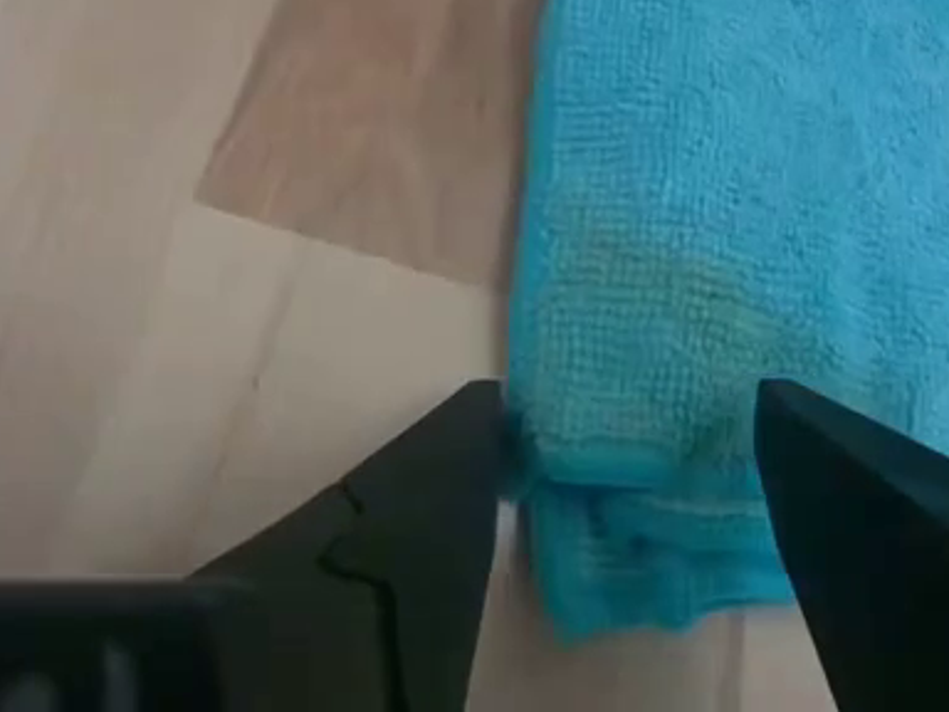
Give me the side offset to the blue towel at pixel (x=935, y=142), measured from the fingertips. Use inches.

right 2.4 inches

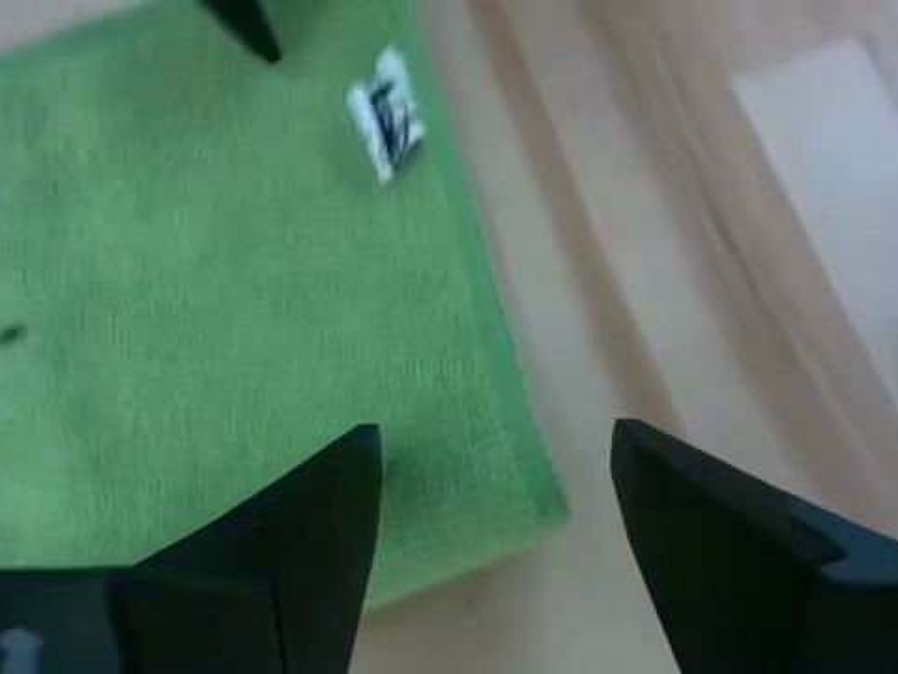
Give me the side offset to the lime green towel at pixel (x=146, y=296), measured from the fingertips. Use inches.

left 3.1 inches

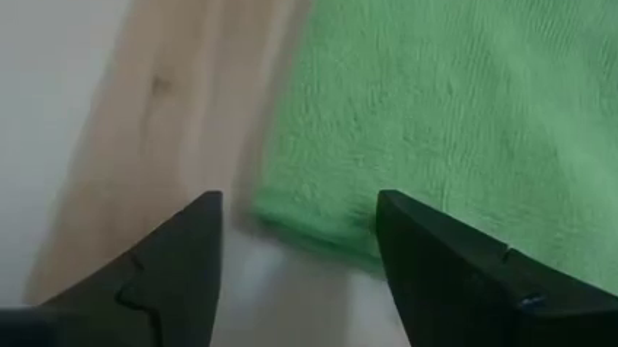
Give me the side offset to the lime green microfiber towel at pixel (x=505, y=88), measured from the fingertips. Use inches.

right 2.5 inches

